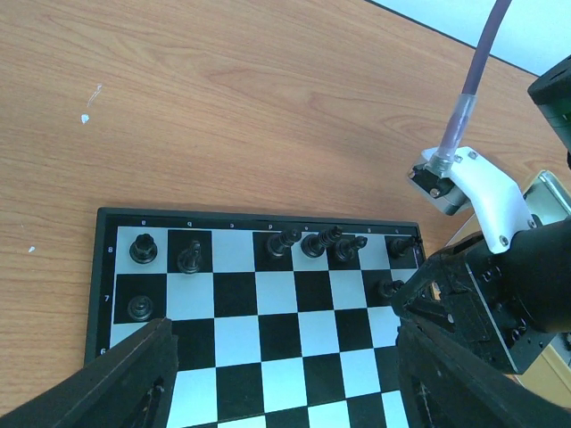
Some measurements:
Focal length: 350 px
Q: I'd like the distance from the camera to the spot at [104, 335]. Report lengths in cm.
A: Approximately 21.2 cm.
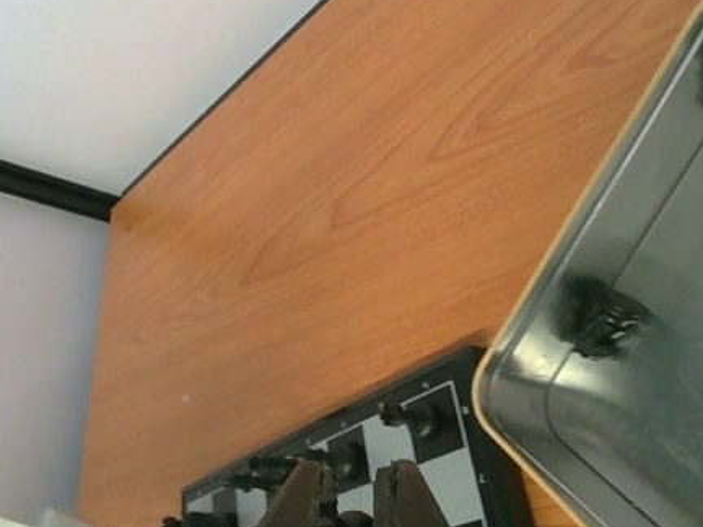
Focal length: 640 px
Q: I'd like the distance from the camera to the spot at [625, 335]. Report lengths in cm.
A: Approximately 26.2 cm.
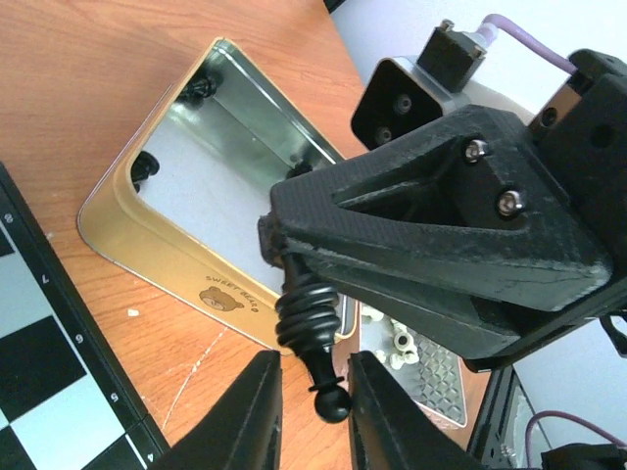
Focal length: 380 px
Q: I'd like the distance from the camera to the spot at [435, 313]. Report lengths in cm.
A: Approximately 10.5 cm.
